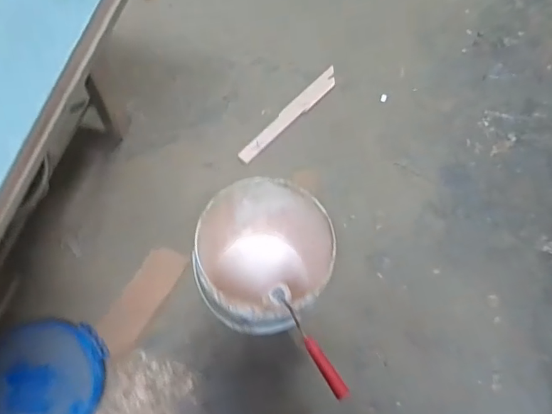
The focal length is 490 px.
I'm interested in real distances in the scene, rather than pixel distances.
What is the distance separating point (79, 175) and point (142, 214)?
22.9 cm

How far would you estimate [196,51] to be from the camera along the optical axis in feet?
5.645

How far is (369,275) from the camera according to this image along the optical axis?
1380 millimetres

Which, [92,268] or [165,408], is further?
[92,268]

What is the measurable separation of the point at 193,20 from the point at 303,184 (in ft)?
2.488

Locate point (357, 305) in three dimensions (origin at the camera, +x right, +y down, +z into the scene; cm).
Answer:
(22.2, 26.8, 133.7)

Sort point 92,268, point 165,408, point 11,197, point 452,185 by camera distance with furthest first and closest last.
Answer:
point 452,185 > point 92,268 > point 165,408 > point 11,197

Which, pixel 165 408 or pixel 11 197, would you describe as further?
pixel 165 408

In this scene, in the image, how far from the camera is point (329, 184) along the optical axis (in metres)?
1.526

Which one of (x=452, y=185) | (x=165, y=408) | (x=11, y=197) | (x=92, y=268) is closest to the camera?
(x=11, y=197)

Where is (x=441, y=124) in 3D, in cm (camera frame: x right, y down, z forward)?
(54.5, -27.2, 162.3)

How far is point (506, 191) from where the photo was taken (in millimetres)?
1505

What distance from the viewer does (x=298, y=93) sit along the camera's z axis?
5.359 feet

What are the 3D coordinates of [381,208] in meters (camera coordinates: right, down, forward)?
(0.327, 0.005, 1.534)

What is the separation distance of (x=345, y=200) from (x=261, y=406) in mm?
642

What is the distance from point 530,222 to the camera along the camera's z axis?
1.495 m

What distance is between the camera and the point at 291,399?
4.104 feet

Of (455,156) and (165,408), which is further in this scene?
(455,156)

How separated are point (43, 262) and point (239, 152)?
0.640m

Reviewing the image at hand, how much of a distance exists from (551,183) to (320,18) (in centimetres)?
93.8

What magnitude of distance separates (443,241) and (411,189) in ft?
0.624

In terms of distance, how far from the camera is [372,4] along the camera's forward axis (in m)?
1.759

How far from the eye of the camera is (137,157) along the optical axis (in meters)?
1.533
